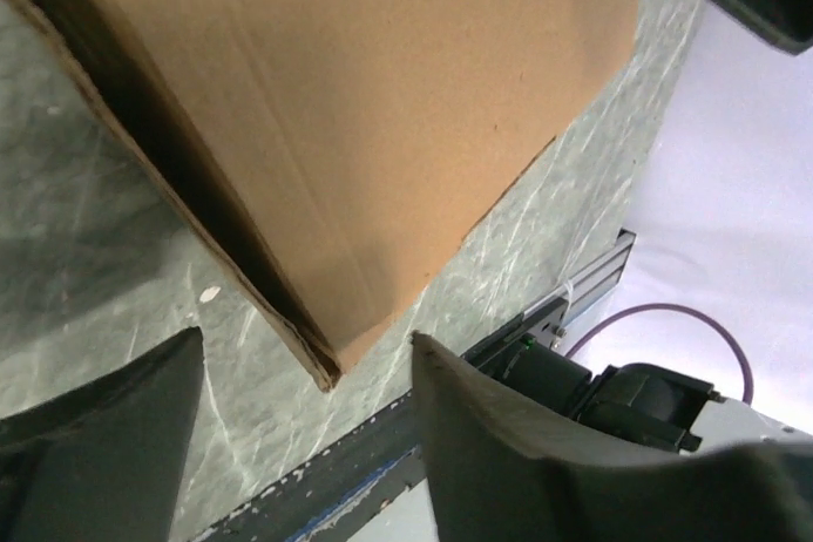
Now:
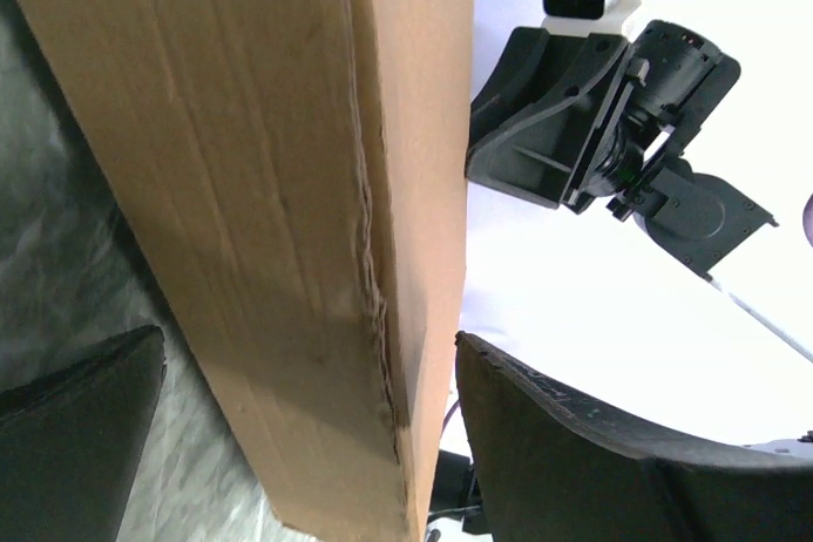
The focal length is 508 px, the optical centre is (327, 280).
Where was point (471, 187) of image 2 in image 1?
[706, 66]
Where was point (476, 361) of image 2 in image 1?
on the gripper
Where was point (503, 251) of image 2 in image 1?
[727, 162]
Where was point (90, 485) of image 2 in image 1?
on the gripper
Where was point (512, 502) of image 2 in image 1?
on the gripper
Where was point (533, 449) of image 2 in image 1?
on the gripper
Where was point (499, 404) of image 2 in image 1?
on the gripper
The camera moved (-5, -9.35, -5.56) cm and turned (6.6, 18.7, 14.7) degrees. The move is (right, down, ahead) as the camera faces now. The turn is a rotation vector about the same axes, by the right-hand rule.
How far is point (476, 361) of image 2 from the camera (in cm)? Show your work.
Match in image 1: it moves with the camera, so can't triangulate
Estimated depth: about 12.5 cm
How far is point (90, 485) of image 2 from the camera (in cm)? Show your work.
Match in image 1: it moves with the camera, so can't triangulate
Estimated depth: about 10.5 cm
